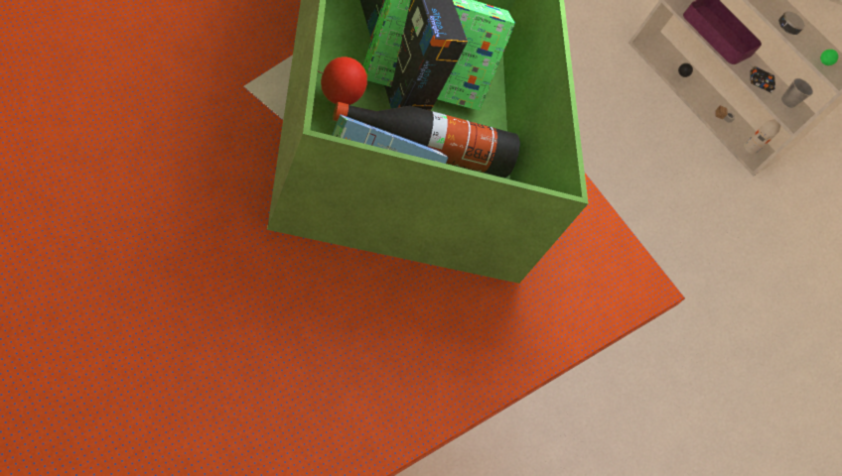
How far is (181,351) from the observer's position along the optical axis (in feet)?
3.617

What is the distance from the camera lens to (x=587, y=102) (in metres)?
3.179

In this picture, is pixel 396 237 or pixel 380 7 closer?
pixel 396 237

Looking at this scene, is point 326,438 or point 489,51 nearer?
point 326,438

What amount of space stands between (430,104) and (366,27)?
22.6cm

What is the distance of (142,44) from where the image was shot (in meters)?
1.357

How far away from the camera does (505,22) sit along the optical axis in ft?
4.650

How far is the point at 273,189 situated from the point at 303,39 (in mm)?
245

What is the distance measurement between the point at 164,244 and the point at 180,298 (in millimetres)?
86

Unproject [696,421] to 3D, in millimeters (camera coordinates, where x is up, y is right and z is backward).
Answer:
(-542, 811, -2544)

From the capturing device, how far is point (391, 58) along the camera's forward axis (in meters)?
1.429

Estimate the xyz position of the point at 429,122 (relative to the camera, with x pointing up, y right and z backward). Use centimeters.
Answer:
(18.3, 1.3, -136.8)

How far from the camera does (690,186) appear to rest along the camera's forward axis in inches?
122.84

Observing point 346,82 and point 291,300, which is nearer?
point 291,300

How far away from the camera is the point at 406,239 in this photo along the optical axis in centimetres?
126.1

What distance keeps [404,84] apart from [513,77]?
24.8 centimetres

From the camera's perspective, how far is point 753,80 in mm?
3167
